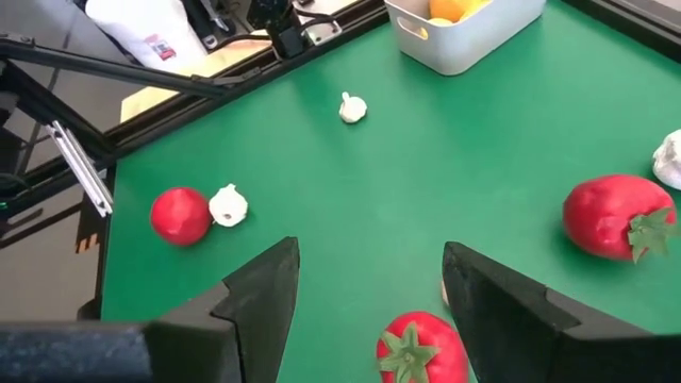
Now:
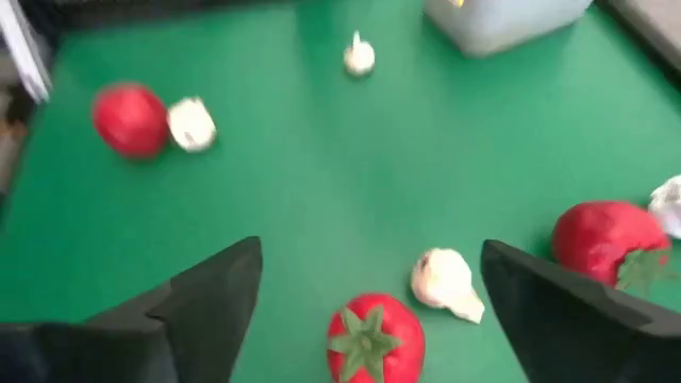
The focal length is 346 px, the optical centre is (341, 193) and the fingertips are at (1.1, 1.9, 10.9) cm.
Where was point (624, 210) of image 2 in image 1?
[618, 181]
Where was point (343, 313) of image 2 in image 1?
[384, 337]
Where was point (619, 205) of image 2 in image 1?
[613, 178]
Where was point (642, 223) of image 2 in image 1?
[638, 190]
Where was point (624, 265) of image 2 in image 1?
[631, 232]
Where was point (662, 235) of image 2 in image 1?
[661, 196]
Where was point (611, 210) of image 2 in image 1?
[606, 184]
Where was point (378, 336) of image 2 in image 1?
[417, 350]
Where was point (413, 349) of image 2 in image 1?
[452, 354]
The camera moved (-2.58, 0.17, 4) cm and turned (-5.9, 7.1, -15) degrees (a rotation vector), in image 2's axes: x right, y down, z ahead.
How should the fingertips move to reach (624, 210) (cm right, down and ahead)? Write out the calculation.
In image 1: (618, 181)
Lens distortion: small
With the camera's turn undone = (618, 181) rotated by (5.9, -7.1, 15) degrees = (552, 209)
Shift in x = 552 - 624 = -72 px
Pixels from centre = 552 - 341 = 211 px
Depth = (focal length * move right - pixels from centre * move ahead) / shift = (346 * (-2.58) - 211 * 4) / (-72) = (-892.68 - 844) / (-72) = -1736.68 / (-72) = 24.1 cm
Right of the camera ~ 20.0 cm
Down from the camera ~ 1.2 cm
From the fingertips = (right, down, depth) - fingertips = (20.0, 1.2, 24.1) - (1.1, 1.9, 10.9) = (18.9, -0.7, 13.2) cm
Between the fingers? no
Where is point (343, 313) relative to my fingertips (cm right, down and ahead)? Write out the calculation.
In image 1: (384, 337)
Lens distortion: small
With the camera's turn undone = (384, 337) rotated by (5.9, -7.1, 15) degrees = (308, 297)
Shift in x = 308 - 343 = -35 px
Pixels from centre = 308 - 341 = -33 px
Depth = (focal length * move right - pixels from centre * move ahead) / shift = (346 * (-2.58) - (-33) * 4) / (-35) = (-892.68 - (-132)) / (-35) = -760.68 / (-35) = 21.7 cm
Right of the camera = (x - centre x) * depth / focal length = (343 - 341) * 21.7 / 346 = 0.1 cm
Down from the camera = (y - centre y) * depth / focal length = (313 - 193) * 21.7 / 346 = 7.5 cm
From the fingertips = (right, down, depth) - fingertips = (0.1, 7.5, 21.7) - (1.1, 1.9, 10.9) = (-1.0, 5.6, 10.8) cm
Between the fingers? no
